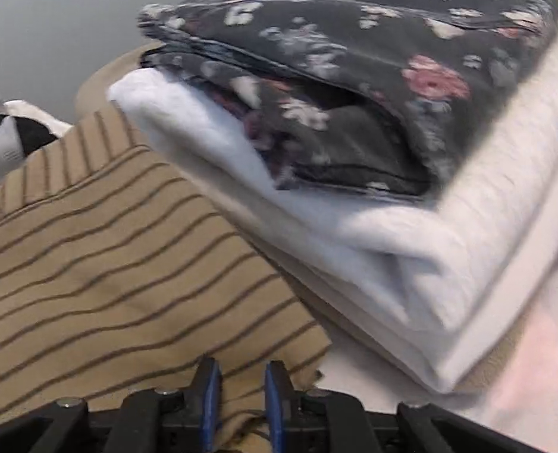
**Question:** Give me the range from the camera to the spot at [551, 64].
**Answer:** Looks like 21 centimeters.

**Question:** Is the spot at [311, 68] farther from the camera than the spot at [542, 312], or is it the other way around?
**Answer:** I think the spot at [542, 312].

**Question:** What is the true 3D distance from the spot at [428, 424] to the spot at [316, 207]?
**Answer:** I'd say 11 centimeters.

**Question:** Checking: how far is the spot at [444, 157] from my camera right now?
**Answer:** The spot at [444, 157] sits about 15 centimeters away.

